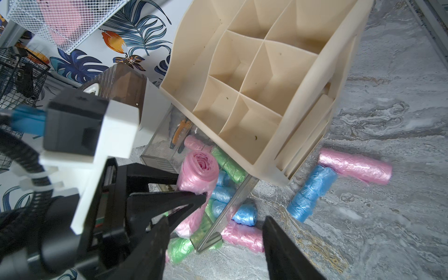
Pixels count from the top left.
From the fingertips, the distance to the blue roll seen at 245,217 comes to 11.3 inches.
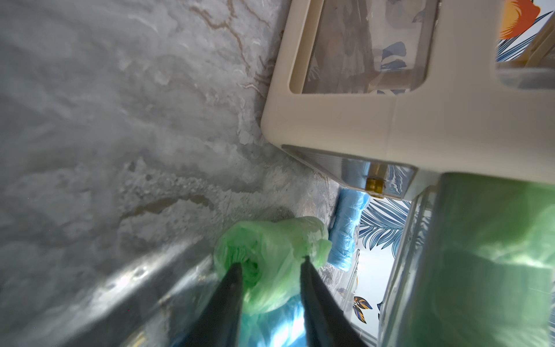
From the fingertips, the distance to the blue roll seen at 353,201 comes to 9.3 inches.
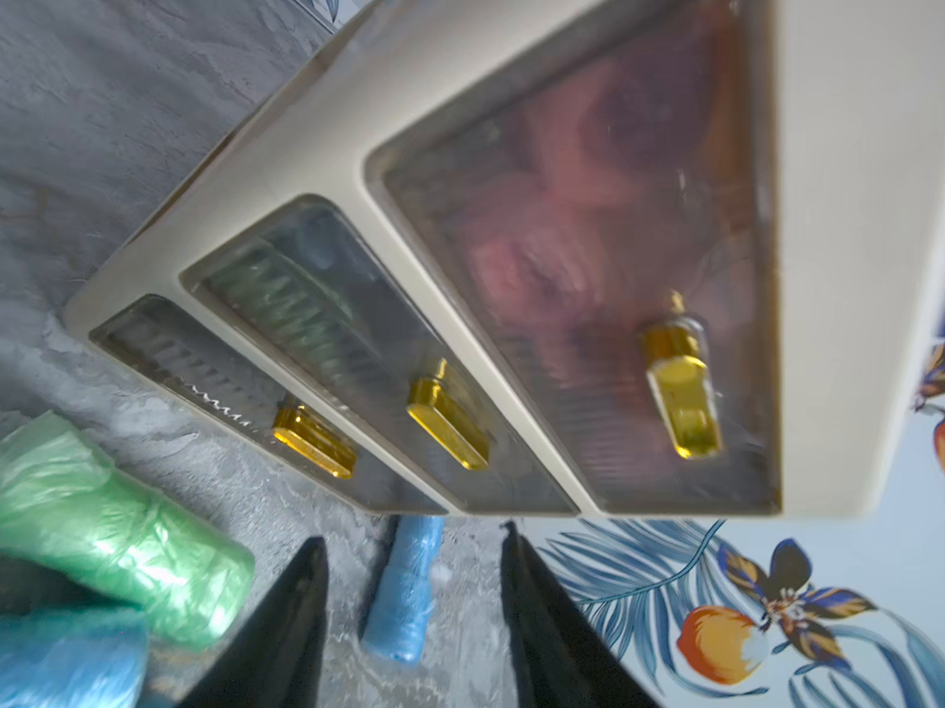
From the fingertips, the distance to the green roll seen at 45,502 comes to 4.7 inches.
